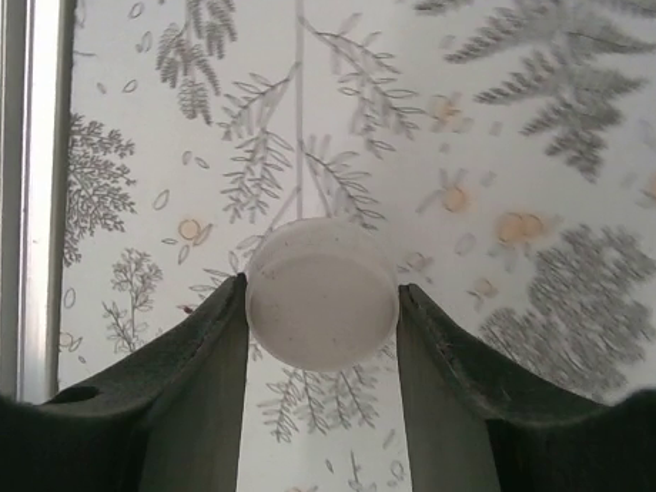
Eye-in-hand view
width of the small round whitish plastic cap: 3.6 cm.
